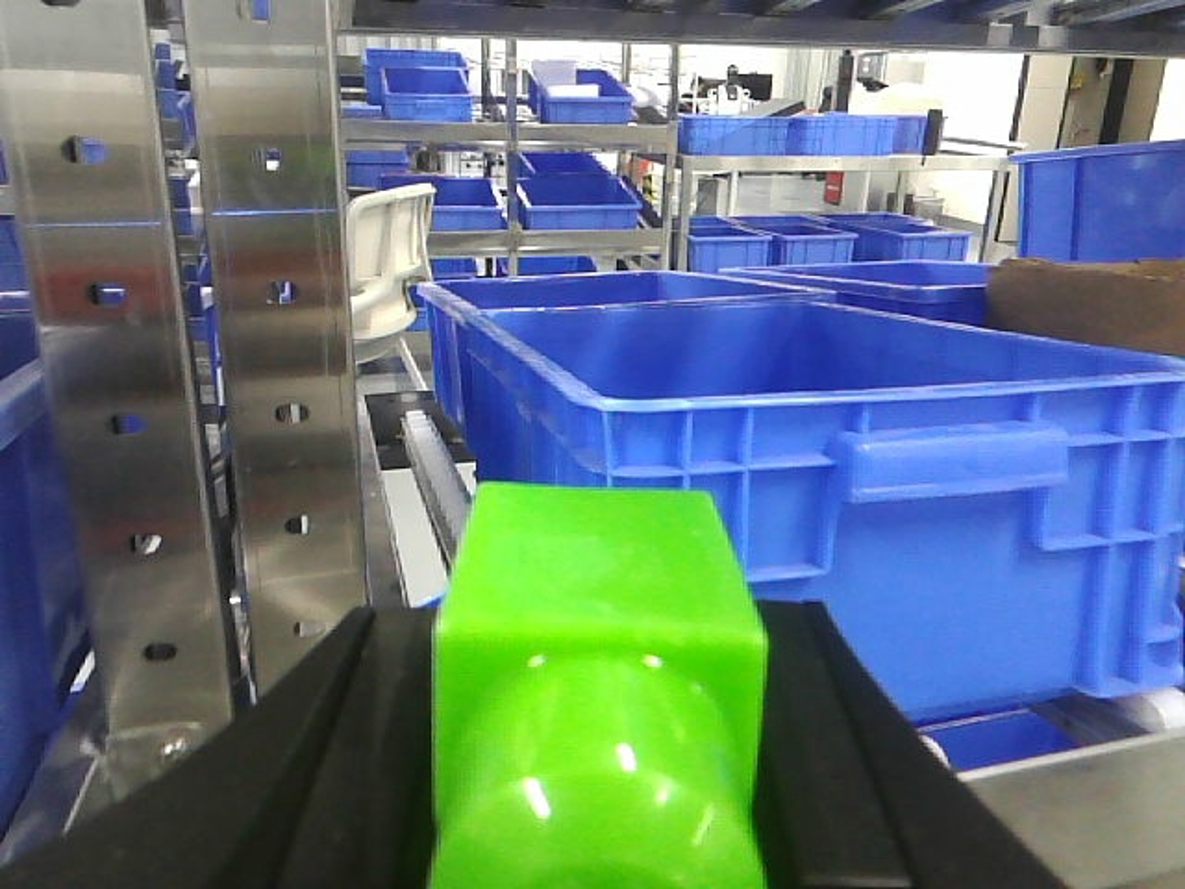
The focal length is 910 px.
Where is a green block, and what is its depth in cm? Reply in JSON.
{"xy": [597, 613], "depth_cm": 9.0}
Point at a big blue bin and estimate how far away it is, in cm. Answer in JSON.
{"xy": [834, 465], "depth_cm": 37.9}
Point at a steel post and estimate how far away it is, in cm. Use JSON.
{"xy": [112, 371], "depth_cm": 33.9}
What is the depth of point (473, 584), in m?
0.094
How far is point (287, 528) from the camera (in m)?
0.377
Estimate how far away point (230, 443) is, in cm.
36.6
